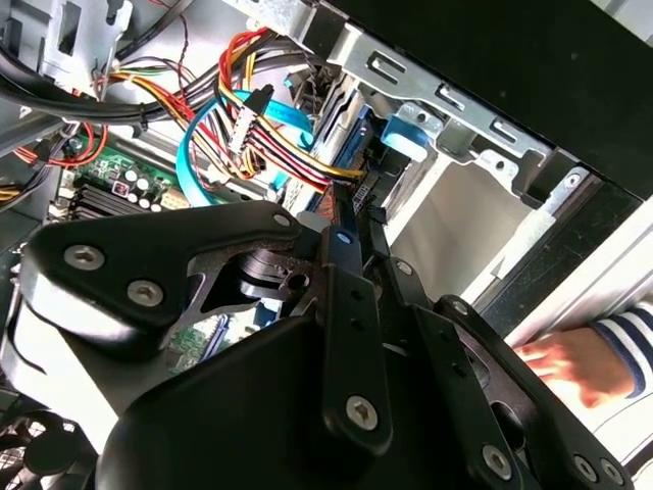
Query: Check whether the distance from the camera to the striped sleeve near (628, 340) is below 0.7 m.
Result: yes
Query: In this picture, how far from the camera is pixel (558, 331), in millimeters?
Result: Its depth is about 407 mm.
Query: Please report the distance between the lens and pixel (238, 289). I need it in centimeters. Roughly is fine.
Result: About 11 cm.
